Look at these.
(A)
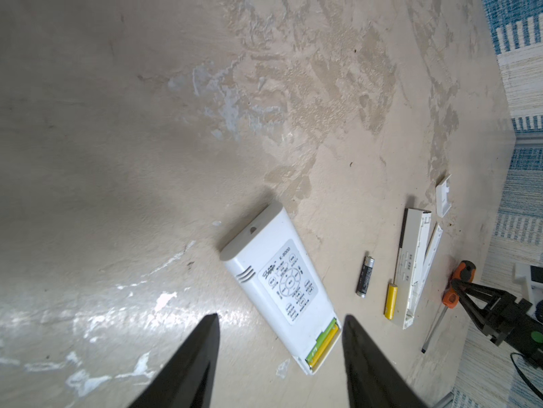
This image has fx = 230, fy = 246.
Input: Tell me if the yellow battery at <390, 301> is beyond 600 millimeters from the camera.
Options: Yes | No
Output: No
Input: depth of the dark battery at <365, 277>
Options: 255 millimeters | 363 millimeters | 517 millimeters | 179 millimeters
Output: 255 millimeters
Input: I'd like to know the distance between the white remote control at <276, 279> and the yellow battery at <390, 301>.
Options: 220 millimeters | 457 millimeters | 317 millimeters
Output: 220 millimeters
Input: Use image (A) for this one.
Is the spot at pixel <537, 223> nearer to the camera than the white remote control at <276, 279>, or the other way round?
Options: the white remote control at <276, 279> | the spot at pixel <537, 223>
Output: the white remote control at <276, 279>
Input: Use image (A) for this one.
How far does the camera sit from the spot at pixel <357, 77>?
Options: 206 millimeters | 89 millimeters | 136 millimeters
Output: 206 millimeters
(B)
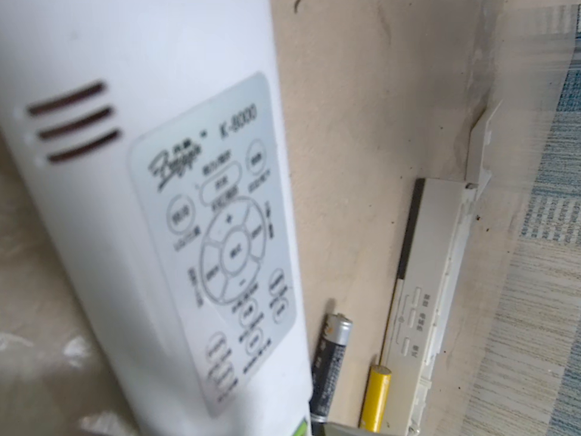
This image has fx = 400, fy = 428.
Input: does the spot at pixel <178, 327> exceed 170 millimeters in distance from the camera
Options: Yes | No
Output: No
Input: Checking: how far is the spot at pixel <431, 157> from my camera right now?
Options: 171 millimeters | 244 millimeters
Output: 244 millimeters
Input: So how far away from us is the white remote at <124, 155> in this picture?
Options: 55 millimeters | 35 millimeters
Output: 55 millimeters
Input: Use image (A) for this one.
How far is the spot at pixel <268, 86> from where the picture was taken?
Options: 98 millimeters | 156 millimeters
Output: 156 millimeters
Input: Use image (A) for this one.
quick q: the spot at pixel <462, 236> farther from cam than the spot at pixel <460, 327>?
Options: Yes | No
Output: No
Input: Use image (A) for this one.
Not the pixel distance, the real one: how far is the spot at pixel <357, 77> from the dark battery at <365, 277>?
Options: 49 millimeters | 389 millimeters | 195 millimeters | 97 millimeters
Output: 195 millimeters
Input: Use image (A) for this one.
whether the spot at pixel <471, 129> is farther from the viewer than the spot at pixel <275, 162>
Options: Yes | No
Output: Yes
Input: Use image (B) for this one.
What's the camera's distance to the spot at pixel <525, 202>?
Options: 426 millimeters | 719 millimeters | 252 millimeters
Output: 719 millimeters
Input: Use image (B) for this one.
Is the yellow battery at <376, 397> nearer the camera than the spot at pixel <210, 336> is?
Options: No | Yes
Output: No
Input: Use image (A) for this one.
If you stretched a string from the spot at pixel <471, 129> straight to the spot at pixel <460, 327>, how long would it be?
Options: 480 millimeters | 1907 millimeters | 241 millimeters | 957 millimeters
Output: 480 millimeters
